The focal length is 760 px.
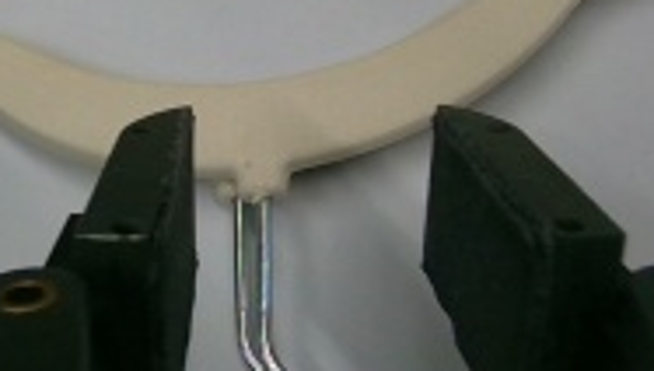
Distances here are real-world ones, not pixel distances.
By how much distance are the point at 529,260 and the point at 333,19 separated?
0.09m

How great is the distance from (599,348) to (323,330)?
0.06 meters

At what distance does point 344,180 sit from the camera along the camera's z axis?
138mm

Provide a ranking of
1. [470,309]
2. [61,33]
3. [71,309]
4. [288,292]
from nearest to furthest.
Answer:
[71,309] → [470,309] → [288,292] → [61,33]

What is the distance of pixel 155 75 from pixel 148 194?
0.08m

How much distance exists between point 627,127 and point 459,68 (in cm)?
3.0

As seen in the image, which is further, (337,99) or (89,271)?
(337,99)

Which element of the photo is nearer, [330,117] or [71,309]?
[71,309]

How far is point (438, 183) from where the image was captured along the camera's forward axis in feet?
0.32

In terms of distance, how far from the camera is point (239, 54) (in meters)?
0.15

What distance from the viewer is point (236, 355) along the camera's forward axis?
0.13m

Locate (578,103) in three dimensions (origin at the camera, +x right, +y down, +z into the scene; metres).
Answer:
(0.045, -0.015, 0.141)

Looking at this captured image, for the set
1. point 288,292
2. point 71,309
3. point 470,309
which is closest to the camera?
point 71,309

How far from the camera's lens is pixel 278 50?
0.503 ft

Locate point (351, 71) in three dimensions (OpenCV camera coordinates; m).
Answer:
(0.004, -0.022, 0.143)

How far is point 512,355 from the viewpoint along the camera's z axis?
0.08 m

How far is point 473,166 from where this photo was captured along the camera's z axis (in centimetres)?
8.7

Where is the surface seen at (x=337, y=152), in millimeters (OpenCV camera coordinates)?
(2, -6, 137)

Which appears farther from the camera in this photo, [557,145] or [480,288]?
[557,145]

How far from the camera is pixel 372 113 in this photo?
0.456 feet

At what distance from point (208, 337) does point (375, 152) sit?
0.145 ft

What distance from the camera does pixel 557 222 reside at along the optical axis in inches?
2.91

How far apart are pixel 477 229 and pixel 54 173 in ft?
0.30
